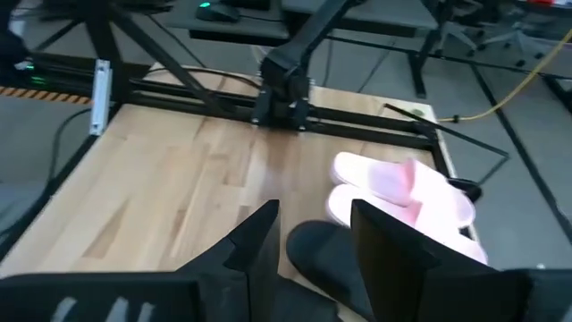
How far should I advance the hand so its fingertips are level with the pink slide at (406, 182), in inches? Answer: About 14.2 in
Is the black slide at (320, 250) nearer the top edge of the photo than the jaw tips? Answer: No
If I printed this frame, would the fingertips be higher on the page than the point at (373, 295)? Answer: Yes
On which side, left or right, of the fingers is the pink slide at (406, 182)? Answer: Right
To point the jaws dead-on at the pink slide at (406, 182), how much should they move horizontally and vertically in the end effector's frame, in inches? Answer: Right by 7.4 in; down by 6.0 in
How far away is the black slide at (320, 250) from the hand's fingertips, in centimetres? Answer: About 30.9 cm
